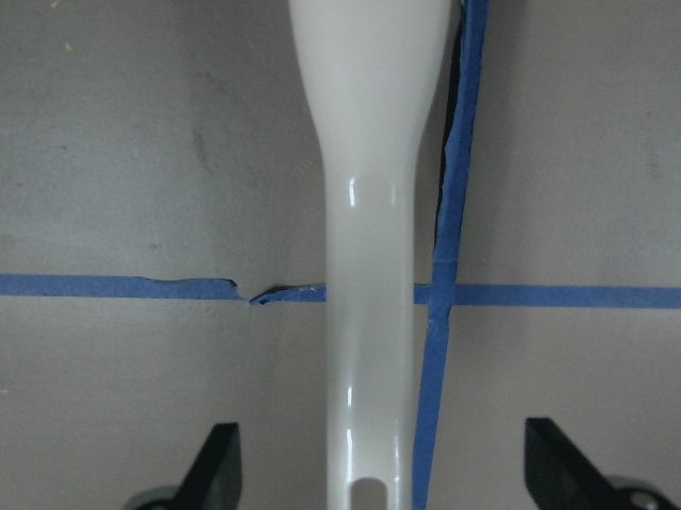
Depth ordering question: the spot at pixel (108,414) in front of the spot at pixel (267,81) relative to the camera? nope
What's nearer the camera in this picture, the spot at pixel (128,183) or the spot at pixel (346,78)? Pretty sure it's the spot at pixel (346,78).
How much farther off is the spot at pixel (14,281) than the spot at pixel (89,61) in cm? 3.6 cm farther.
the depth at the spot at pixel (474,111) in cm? The depth is 17.1 cm.
